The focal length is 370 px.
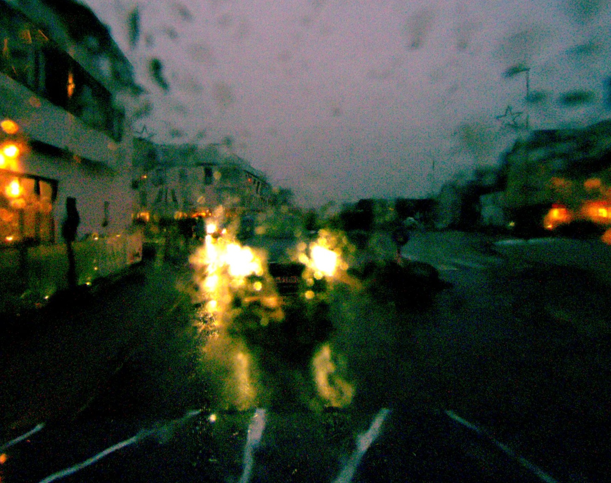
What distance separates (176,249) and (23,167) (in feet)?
25.0

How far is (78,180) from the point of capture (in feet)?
35.1

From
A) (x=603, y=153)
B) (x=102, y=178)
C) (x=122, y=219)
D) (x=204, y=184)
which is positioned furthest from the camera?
(x=204, y=184)

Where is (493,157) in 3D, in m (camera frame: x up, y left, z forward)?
(13.41, -29.09, 61.57)

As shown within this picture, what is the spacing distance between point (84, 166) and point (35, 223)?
89.6 inches

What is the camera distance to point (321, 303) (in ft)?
23.1

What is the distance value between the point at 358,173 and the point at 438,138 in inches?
66.2

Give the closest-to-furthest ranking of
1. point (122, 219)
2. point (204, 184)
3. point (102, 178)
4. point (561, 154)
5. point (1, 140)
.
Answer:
point (1, 140), point (102, 178), point (122, 219), point (561, 154), point (204, 184)

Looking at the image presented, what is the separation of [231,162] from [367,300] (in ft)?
154

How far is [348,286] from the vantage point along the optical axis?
342 inches

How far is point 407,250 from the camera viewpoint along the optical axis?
8.09 metres

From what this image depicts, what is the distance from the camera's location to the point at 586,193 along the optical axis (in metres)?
37.9

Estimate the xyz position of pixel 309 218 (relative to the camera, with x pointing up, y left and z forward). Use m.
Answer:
(2.03, -0.18, 32.24)

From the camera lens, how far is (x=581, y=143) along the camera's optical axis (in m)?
40.4

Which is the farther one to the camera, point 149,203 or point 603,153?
point 149,203

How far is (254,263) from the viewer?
6262 millimetres

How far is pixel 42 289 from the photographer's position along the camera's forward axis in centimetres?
545

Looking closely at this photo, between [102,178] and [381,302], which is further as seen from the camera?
[102,178]

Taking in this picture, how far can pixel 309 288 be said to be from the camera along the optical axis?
639 cm

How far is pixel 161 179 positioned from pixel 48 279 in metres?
50.8

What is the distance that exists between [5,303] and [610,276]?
1197cm

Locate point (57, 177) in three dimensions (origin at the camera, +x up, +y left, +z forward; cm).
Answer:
(177, 692, 941)

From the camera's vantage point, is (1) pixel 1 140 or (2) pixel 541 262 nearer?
(1) pixel 1 140
